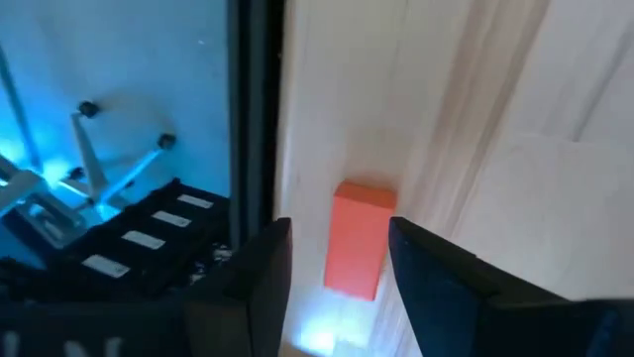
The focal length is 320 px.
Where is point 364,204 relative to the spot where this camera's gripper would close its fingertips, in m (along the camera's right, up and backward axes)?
(0.012, 0.006, -0.042)

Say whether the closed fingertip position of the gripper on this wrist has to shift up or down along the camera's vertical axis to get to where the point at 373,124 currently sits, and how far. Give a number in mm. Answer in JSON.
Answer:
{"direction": "up", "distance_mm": 43}

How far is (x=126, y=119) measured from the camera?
1185mm

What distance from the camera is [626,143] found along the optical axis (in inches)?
4.43

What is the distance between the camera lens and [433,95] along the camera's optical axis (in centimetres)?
12.9

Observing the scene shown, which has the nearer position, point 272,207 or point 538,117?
point 538,117

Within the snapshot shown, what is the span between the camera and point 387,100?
0.136 metres

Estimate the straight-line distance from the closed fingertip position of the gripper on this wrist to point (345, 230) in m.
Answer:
0.051

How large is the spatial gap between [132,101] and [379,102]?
1229 millimetres

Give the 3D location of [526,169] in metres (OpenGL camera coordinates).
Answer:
(0.084, 0.004, -0.128)

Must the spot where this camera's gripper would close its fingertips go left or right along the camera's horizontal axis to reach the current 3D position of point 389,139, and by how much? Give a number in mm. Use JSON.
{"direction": "right", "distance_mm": 23}

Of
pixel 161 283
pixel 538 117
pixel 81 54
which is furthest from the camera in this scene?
pixel 81 54

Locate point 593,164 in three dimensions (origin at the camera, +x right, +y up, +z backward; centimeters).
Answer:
(10.4, 0.5, -11.9)

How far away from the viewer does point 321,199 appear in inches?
6.77

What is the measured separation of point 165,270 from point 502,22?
324mm

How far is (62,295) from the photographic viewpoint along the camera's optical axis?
0.294m

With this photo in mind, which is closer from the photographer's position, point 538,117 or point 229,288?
point 229,288

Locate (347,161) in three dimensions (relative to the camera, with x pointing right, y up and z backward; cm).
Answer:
(1.5, 0.8, -15.6)

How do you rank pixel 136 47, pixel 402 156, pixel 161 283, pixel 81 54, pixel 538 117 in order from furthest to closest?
1. pixel 81 54
2. pixel 136 47
3. pixel 161 283
4. pixel 402 156
5. pixel 538 117

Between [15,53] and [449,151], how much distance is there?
1.720m

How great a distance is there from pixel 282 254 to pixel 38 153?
1902 mm

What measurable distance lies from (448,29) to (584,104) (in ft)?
0.178

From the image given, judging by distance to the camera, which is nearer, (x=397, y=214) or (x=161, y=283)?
(x=397, y=214)

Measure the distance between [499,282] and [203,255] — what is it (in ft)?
1.024

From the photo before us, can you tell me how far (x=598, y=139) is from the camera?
115 mm

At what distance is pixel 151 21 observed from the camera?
975mm

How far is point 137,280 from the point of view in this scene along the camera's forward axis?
300 millimetres
